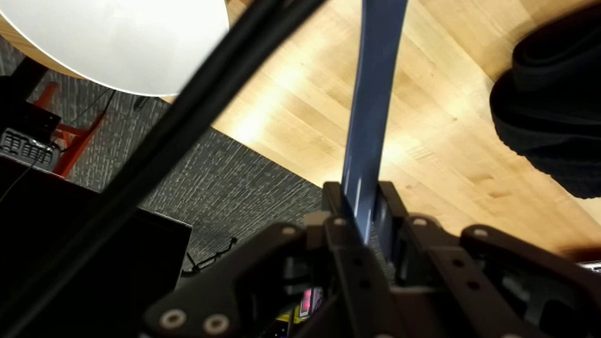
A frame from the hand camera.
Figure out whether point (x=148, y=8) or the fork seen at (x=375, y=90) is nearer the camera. Pretty sure it's the fork seen at (x=375, y=90).
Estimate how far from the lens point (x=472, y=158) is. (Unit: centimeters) About 46.0cm from the camera.
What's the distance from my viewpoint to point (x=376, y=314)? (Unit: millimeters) It's about 77mm away.
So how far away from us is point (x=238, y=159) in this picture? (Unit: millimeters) I'd say 2469mm.
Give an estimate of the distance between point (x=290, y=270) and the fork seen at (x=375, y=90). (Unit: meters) That's roughly 0.074m.
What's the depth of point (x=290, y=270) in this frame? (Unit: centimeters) Close to 11.8cm.
